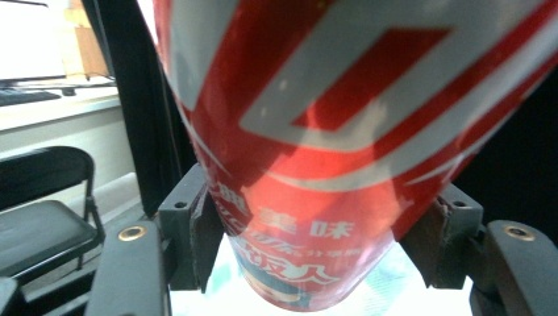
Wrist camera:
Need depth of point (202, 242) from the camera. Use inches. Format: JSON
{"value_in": 2.9}

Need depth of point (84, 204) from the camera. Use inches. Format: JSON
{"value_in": 40.3}

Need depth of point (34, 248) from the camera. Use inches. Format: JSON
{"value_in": 35.4}

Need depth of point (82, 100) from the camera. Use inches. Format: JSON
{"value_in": 56.5}

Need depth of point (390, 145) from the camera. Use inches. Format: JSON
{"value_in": 1.6}

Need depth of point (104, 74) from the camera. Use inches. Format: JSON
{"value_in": 80.2}

